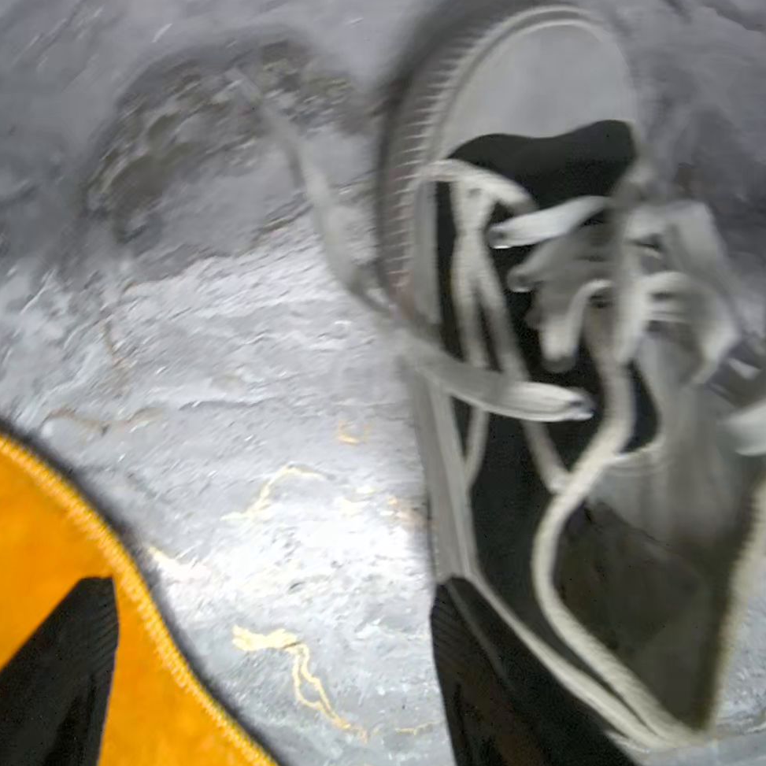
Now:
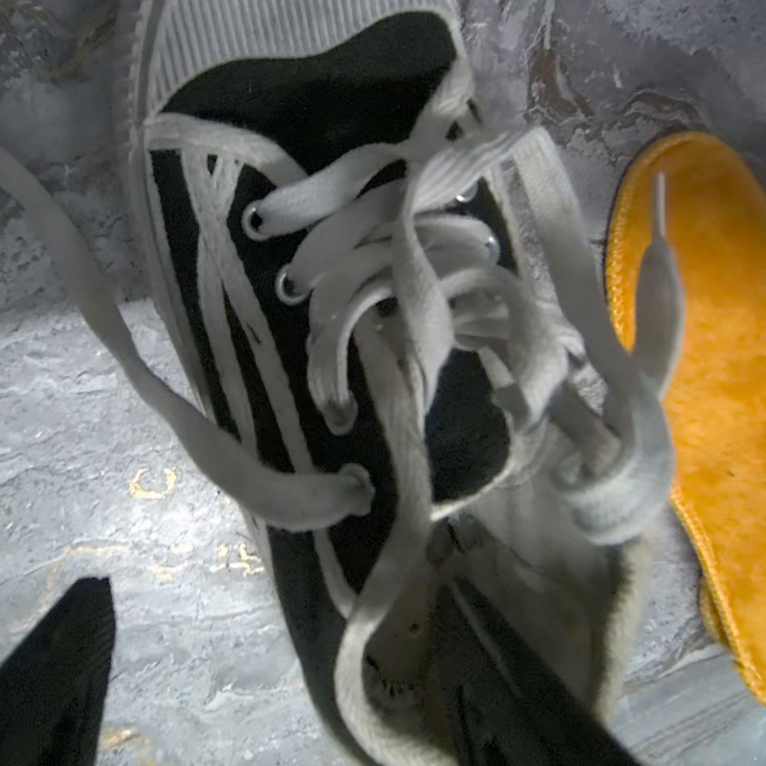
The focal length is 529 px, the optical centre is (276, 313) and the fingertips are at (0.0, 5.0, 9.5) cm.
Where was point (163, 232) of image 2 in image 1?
[432, 234]
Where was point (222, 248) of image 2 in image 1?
[475, 248]
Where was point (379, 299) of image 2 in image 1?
[599, 287]
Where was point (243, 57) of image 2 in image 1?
[501, 133]
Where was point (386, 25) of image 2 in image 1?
[596, 126]
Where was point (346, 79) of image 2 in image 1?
[567, 155]
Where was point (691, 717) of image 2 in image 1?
out of view
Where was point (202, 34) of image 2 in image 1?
[480, 115]
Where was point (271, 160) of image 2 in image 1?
[517, 197]
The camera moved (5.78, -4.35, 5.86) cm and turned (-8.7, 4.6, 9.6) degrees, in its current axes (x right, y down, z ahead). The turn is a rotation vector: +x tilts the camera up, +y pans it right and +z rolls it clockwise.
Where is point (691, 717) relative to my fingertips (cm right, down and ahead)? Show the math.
Same point in image 1: out of view, so can't triangulate
Depth by eye ~ 24.1 cm
Right of the camera ~ 19.0 cm
Down from the camera ~ 17.3 cm
Offset = (right, down, depth) - fingertips = (19.0, 17.3, 24.1) - (0.0, 5.0, 9.5) = (19.0, 12.3, 14.6) cm
Between the fingers? no
